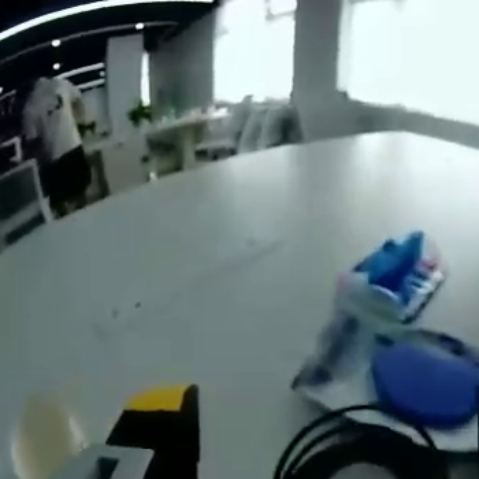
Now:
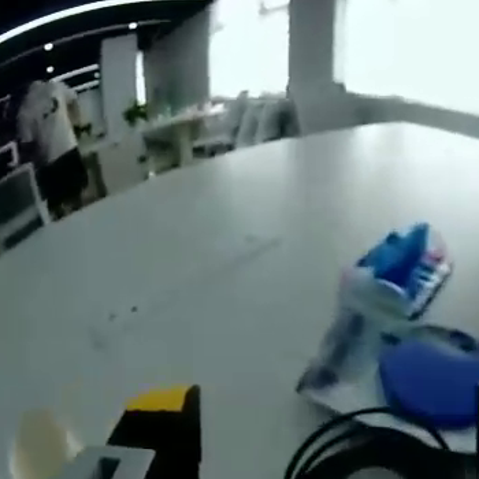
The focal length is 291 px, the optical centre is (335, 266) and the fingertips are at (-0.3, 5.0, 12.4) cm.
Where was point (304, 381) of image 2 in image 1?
[299, 378]
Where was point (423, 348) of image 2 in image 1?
[414, 351]
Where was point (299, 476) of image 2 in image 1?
[289, 470]
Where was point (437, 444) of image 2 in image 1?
[424, 441]
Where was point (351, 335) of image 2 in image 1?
[346, 334]
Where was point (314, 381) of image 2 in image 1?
[310, 378]
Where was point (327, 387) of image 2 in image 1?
[321, 385]
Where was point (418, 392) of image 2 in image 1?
[409, 391]
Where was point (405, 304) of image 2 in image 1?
[398, 309]
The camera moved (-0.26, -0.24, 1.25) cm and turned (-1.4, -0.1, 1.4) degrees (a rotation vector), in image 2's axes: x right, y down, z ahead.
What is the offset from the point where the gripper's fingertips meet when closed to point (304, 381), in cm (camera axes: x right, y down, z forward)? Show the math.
Same point in image 1: (299, 378)
Lens distortion: small
Corrected for the turn = (299, 378) rotated by (1.4, 0.1, -1.4) degrees = (302, 371)
Parallax in y = 371 - 381 = -10 px
Pixels from centre = 371 - 266 = 105 px
Depth = (focal length * move down - pixels from centre * move ahead) / parallax = (291 * (-0.24) - 105 * 1.25) / (-10) = (-69.84 - 131.25) / (-10) = -201.09 / (-10) = 20.1 cm
Right of the camera ≈ -2.3 cm
Down from the camera ≈ 8.4 cm
From the fingertips = (right, down, depth) - fingertips = (-2.3, 8.4, 20.1) - (-0.3, 5.0, 12.4) = (-2.0, 3.4, 7.7) cm
Between the fingers? no
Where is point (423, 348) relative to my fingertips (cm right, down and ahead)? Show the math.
Same point in image 1: (414, 351)
Lens distortion: small
Corrected for the turn = (414, 351) rotated by (1.4, 0.1, -1.4) degrees = (416, 341)
Parallax in x = 416 - 423 = -7 px, too small to triangulate
Depth ≈ 24.8 cm
Right of the camera ≈ 8.0 cm
Down from the camera ≈ 7.4 cm
From the fingertips = (right, down, depth) - fingertips = (8.0, 7.4, 24.8) - (-0.3, 5.0, 12.4) = (8.3, 2.4, 12.4) cm
Between the fingers? no
